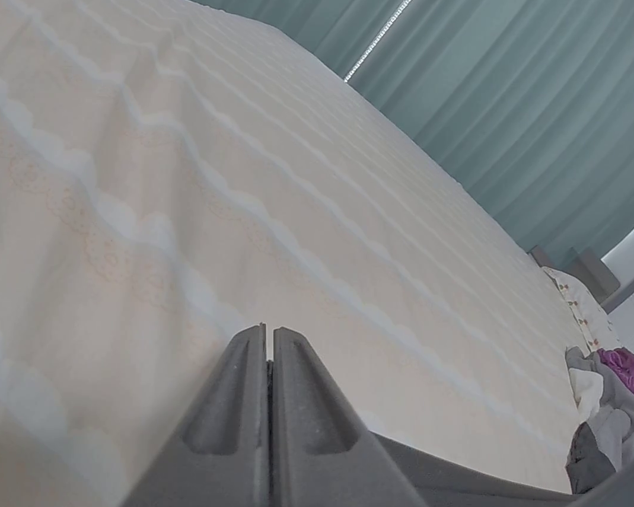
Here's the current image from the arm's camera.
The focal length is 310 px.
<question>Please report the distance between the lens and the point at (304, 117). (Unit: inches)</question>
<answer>That's 15.3 in.</answer>
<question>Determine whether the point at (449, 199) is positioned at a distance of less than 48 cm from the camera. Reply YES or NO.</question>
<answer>NO</answer>
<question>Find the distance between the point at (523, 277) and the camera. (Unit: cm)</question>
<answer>Roughly 74.8 cm from the viewpoint.</answer>
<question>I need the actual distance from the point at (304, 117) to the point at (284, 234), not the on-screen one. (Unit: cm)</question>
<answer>About 25.5 cm.</answer>
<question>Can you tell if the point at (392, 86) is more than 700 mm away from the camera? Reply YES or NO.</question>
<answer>YES</answer>
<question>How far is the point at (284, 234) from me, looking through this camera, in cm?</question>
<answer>The camera is 20.0 cm from the point at (284, 234).</answer>
